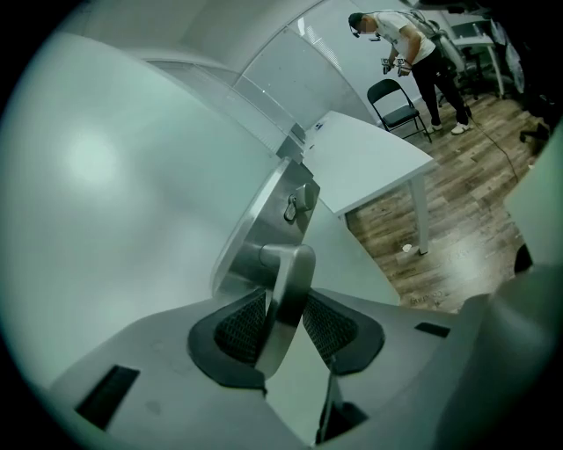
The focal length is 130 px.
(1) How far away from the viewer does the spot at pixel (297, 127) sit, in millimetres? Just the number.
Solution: 1832
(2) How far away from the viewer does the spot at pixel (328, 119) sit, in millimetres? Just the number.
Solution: 1483
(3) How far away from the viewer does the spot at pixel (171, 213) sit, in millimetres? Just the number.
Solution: 309
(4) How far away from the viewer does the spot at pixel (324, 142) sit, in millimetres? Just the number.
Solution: 1045
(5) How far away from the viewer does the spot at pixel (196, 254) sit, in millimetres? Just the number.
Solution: 323
